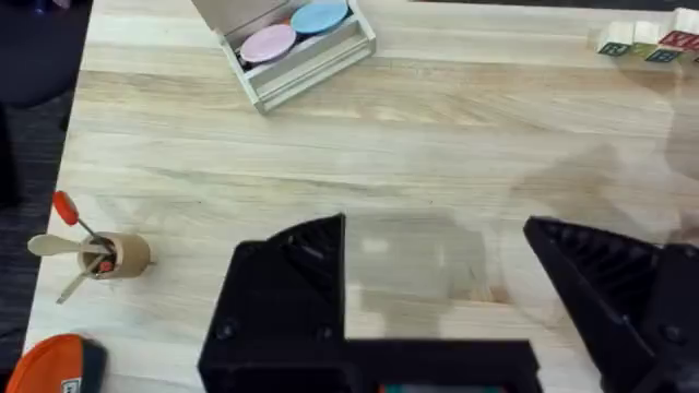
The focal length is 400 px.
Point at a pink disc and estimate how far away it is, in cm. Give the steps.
Pixel: (268, 40)
Edge pixels: (240, 58), (294, 31)
Size in the image = sqrt((294 - 240)**2 + (58 - 31)**2) = 60 px
Actual size ~ 8.1 cm
Distance = focal length * actual size / size in the image = 400 * 8.1 / 60 = 54.0 cm
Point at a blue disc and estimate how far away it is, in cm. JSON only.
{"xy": [320, 16], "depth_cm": 54.3}
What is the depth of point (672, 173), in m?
0.507
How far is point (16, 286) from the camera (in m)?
1.464
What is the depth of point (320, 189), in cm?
53.8
